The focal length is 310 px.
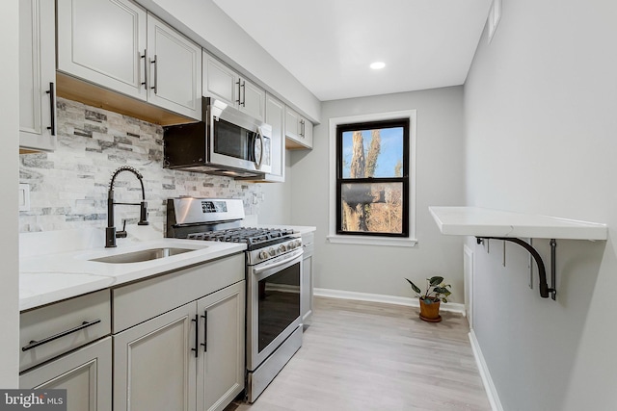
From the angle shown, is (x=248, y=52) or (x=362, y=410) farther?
(x=248, y=52)

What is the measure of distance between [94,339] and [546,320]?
5.24 ft

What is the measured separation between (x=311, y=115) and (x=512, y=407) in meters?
3.15

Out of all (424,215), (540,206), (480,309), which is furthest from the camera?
(424,215)

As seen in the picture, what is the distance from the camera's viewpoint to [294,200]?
4.13 metres

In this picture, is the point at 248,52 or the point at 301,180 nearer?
the point at 248,52

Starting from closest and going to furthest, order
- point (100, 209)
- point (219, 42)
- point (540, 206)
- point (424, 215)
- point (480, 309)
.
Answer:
point (540, 206), point (100, 209), point (219, 42), point (480, 309), point (424, 215)

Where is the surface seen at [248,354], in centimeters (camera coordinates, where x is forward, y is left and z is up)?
(188, 36, -90)

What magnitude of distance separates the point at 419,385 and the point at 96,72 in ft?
8.39

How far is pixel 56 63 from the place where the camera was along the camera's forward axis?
4.03 ft

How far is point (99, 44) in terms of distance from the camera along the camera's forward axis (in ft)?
4.55

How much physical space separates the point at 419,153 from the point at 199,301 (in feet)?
9.71

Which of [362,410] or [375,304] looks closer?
[362,410]

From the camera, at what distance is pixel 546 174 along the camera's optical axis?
117cm

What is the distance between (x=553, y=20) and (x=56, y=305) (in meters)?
1.89

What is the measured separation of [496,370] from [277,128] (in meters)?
2.51

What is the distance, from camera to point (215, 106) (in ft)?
6.68

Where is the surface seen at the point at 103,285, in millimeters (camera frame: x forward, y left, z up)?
(1058, 695, -271)

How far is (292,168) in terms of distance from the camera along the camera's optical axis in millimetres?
4137

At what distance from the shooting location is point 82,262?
4.27ft

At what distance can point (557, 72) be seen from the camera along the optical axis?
106 cm

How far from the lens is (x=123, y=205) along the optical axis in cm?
185

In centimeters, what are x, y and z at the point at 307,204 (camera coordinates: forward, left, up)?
(407, 2, 1)
